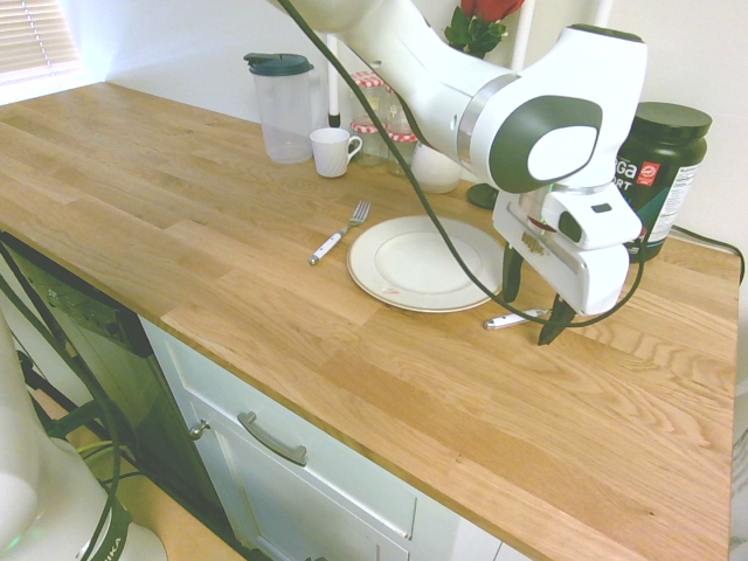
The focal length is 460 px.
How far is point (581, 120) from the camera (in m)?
0.360
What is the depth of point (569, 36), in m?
0.381
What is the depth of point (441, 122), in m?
0.421
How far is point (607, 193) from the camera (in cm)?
44.9
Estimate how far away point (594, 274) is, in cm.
43.6
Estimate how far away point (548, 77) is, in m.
0.365
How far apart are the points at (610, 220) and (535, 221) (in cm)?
8.1
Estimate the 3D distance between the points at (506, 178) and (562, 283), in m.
0.170
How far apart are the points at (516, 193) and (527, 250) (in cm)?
16.1
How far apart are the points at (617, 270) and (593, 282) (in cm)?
2.7
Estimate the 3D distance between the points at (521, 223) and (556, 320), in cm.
12.1
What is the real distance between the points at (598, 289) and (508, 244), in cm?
16.5
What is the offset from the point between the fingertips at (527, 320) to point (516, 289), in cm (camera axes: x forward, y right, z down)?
1.6, -1.0, -4.2
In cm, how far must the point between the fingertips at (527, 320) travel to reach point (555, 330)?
6.3
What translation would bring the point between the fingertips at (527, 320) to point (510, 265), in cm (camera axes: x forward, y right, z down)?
-0.4, -2.4, -7.3
